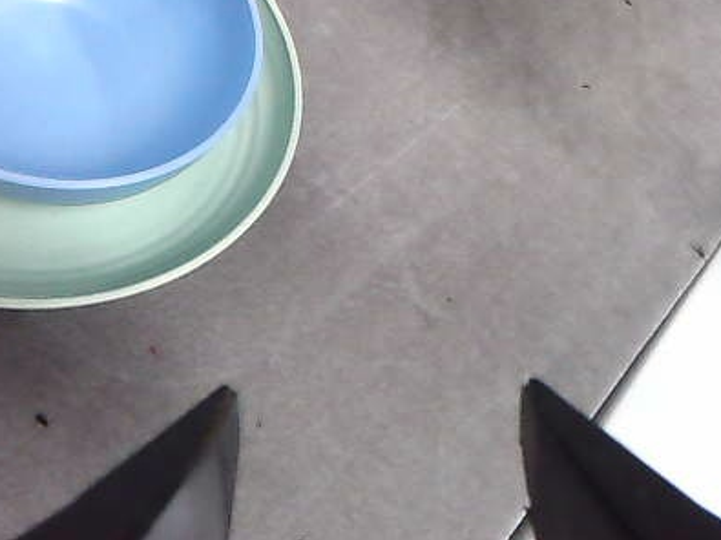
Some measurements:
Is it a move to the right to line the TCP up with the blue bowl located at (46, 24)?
nope
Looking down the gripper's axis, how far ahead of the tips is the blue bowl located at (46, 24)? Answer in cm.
24.0 centimetres
